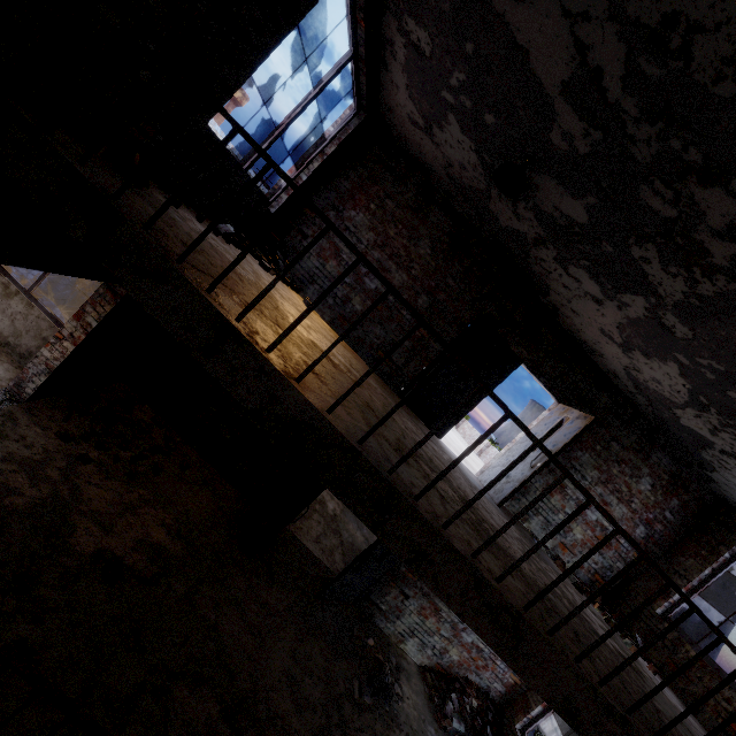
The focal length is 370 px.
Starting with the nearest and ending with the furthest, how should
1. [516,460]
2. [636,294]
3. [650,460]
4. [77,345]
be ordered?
1. [516,460]
2. [636,294]
3. [77,345]
4. [650,460]

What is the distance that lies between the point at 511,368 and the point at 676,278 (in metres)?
3.26

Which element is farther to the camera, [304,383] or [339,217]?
[339,217]

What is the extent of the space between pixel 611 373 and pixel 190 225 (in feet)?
23.9

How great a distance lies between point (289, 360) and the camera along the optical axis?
252 cm

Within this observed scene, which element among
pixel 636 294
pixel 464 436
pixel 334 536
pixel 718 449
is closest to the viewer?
pixel 636 294

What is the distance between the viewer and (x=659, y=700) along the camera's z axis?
13.0 ft

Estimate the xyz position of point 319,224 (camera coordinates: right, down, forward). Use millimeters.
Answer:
(-914, -2678, 6883)

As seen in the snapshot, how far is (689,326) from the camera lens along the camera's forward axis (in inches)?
167

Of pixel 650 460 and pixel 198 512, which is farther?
pixel 650 460

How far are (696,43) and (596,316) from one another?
13.2 ft

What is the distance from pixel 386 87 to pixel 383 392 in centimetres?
457

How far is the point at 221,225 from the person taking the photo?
4344 millimetres

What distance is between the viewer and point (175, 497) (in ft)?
19.0

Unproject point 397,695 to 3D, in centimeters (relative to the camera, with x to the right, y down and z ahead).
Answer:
(50, 563, 634)

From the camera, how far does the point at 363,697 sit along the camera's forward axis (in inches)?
225

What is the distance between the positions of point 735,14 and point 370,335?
5586mm

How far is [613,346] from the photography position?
19.9 feet

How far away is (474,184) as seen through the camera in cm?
563

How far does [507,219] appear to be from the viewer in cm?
563

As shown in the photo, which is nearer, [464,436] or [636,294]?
[636,294]

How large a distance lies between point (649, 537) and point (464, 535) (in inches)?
287

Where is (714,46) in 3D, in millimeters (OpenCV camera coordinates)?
(2081, -1929, 2209)
